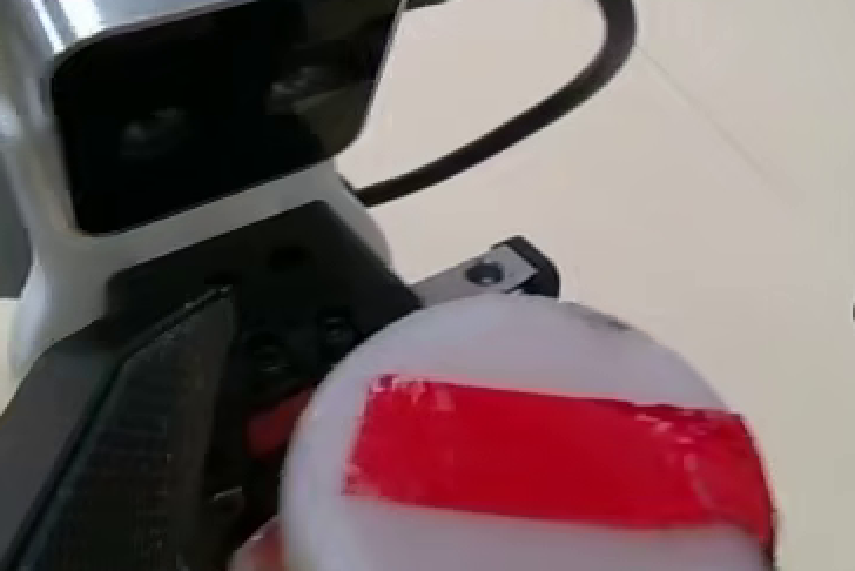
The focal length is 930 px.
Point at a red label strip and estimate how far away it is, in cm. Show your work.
Location: (586, 461)
Endpoints: (360, 430), (766, 483)
Apparent span = sqrt((766 - 360)^2 + (483 - 430)^2) = 409 px
Physical span: about 3.7 cm
Distance from the camera = focal length * physical span / apparent span = 930 * 3.7 / 409 = 8.4 cm
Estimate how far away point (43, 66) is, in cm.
9.4
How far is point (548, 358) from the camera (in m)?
0.09
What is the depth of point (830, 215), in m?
0.42
